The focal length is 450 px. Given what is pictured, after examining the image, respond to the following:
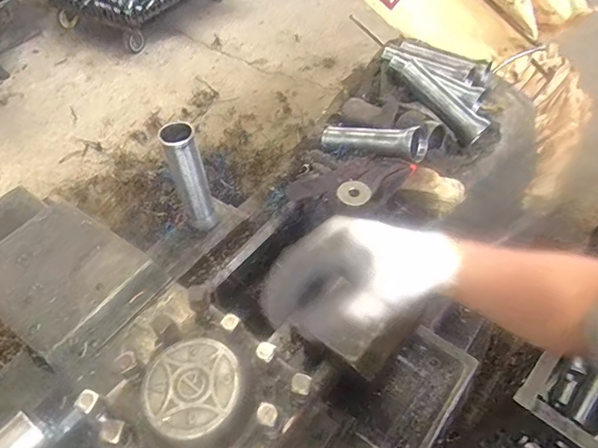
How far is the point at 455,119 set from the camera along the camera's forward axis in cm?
81.8

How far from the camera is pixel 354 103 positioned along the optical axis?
877mm

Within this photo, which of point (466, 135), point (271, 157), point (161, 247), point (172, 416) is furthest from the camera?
point (271, 157)

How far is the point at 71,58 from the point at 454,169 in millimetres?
2473

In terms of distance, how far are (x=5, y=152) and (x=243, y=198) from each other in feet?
3.981

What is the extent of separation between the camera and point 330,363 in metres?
0.511

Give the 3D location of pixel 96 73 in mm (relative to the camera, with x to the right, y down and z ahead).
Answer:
(-1115, -830, 2449)

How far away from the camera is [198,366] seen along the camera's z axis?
1.234 ft

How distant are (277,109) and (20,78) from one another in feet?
4.666

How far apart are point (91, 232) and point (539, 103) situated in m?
1.172

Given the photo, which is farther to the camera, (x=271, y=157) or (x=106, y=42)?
(x=106, y=42)

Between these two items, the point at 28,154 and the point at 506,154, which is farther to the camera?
the point at 28,154

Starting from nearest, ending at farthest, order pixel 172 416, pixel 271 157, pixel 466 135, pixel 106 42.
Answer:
pixel 172 416, pixel 466 135, pixel 271 157, pixel 106 42

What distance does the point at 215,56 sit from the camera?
2.463 meters

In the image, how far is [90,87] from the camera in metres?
2.393

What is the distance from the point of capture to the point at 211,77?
8.102 feet

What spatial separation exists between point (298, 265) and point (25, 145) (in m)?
2.238

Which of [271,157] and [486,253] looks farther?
[271,157]

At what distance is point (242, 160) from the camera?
1997 millimetres

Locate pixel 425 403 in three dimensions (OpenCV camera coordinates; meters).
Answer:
(0.159, 0.225, 0.564)

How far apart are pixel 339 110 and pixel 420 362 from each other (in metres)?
0.523

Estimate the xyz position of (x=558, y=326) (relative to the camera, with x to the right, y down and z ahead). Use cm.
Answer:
(22.1, 8.7, 38.5)

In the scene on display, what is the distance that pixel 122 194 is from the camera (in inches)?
75.64
